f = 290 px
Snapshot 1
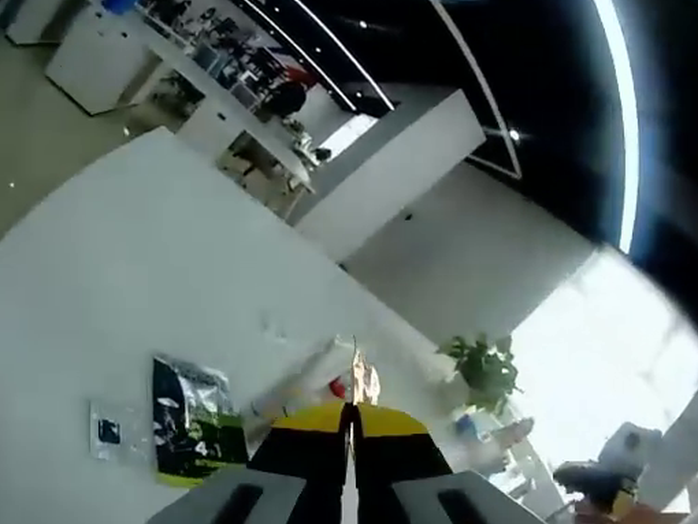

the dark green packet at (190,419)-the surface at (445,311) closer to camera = dark green packet at (190,419)
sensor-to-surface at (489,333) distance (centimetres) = 236
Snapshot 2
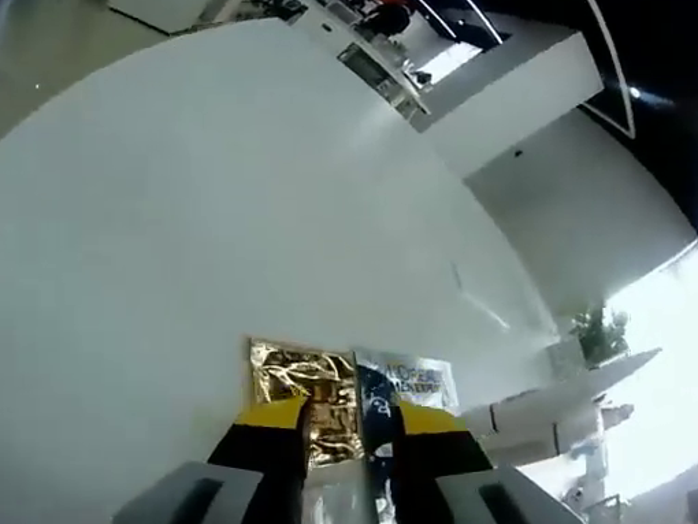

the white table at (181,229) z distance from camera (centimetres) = 15
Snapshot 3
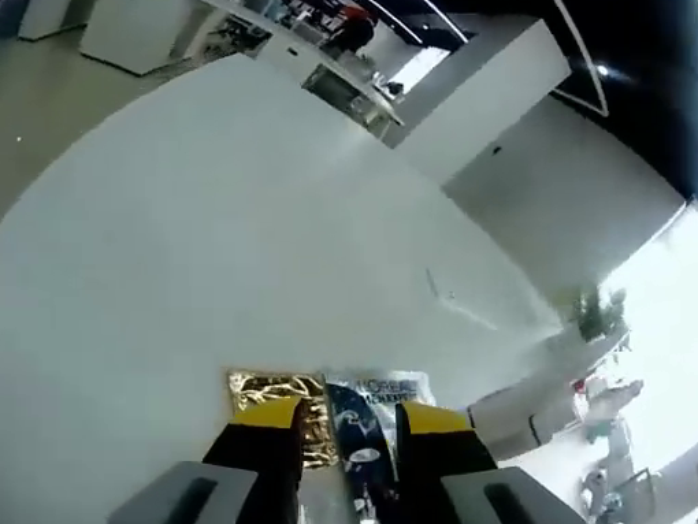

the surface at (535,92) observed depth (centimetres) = 198
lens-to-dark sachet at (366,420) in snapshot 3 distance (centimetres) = 18
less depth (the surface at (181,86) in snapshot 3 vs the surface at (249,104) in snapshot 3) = surface at (181,86) in snapshot 3
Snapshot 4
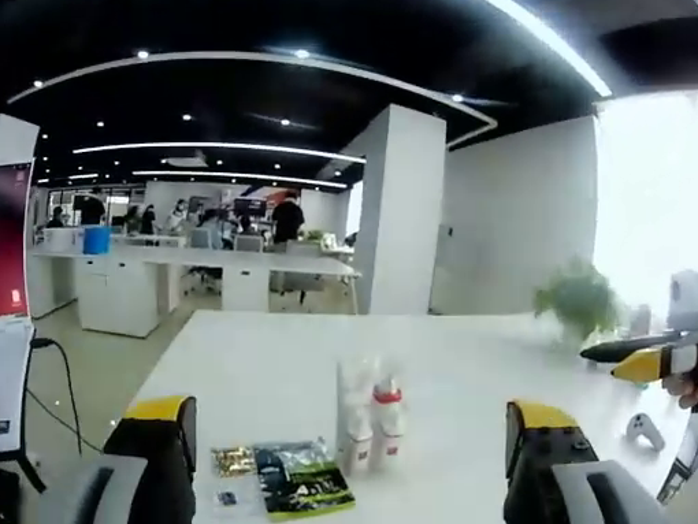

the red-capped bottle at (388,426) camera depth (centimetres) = 36
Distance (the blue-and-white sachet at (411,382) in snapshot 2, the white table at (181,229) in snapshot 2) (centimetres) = 20
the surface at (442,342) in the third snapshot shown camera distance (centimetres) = 36
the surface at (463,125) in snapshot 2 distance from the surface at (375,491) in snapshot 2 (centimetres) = 270
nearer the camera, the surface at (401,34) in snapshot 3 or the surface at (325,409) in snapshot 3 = surface at (325,409) in snapshot 3
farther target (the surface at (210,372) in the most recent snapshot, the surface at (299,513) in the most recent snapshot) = surface at (210,372) in the most recent snapshot
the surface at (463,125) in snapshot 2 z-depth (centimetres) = 224
